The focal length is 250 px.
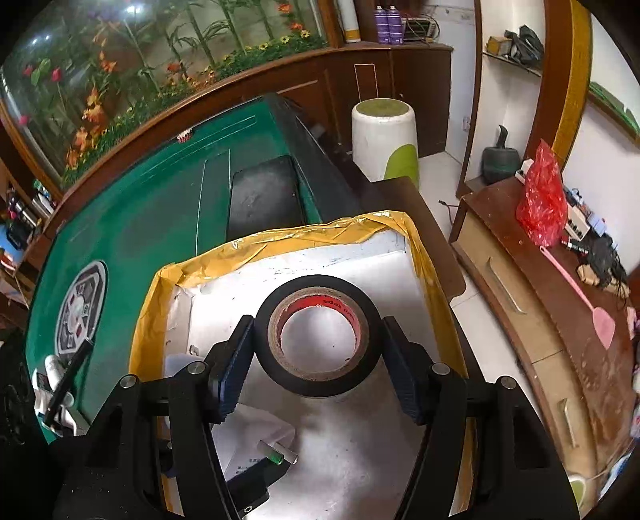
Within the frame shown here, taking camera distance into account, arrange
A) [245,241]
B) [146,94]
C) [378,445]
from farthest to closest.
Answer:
1. [146,94]
2. [245,241]
3. [378,445]

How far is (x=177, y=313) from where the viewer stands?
0.533 ft

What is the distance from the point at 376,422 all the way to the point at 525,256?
738 millimetres

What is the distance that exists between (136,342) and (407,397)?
170mm

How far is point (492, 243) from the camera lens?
64.7 cm

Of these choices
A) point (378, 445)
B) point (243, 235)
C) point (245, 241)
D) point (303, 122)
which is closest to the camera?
point (378, 445)

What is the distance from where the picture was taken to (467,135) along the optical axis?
1.09m

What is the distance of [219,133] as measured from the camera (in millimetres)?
395

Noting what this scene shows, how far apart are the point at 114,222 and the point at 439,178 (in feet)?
4.82

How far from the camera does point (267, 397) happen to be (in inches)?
5.09

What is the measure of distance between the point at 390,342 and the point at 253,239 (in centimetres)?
10.3

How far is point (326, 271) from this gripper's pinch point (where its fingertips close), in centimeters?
4.4

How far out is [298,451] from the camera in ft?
0.36

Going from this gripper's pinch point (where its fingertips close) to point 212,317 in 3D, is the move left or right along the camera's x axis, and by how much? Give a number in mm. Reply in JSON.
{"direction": "left", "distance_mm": 77}

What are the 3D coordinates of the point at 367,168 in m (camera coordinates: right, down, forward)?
(0.224, -0.415, 1.014)

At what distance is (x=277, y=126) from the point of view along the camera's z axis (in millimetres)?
347

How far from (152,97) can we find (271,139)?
106.9cm

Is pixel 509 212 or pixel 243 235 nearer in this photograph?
pixel 243 235

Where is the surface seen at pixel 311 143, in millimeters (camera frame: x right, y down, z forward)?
(-7, -152, 289)

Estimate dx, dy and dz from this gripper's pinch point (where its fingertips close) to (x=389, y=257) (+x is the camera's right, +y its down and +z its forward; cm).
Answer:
(4.5, -4.0, 2.2)

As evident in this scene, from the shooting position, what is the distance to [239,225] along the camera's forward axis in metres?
0.23

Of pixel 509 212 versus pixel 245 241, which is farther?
pixel 509 212

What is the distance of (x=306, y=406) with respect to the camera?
123mm

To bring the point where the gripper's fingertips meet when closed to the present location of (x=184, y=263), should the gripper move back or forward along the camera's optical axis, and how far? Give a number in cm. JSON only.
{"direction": "forward", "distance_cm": 3.0}

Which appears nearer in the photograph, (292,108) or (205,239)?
(205,239)

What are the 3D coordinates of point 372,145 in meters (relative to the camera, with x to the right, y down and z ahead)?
(0.228, -0.480, 0.908)

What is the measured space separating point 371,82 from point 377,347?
128.8 centimetres
